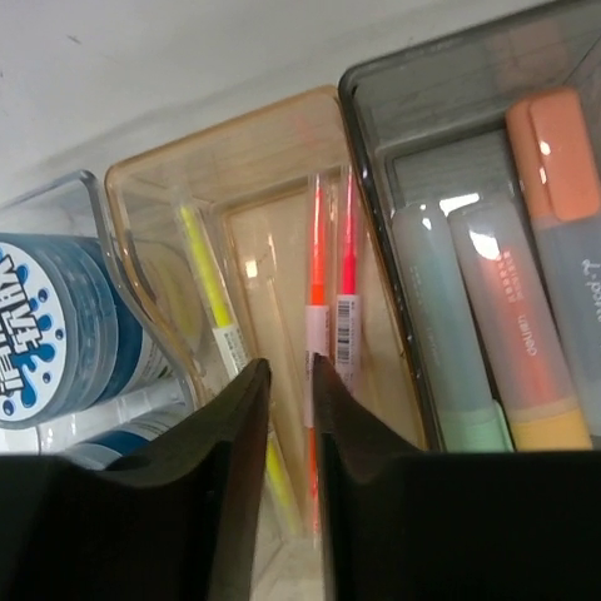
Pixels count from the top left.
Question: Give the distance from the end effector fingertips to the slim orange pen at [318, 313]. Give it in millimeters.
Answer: 54

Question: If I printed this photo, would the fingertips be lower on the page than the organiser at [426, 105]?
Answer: yes

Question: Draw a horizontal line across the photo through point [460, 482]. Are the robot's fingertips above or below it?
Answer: above

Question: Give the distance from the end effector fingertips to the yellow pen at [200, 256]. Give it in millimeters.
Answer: 59

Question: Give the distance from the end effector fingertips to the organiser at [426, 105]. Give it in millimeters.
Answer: 93

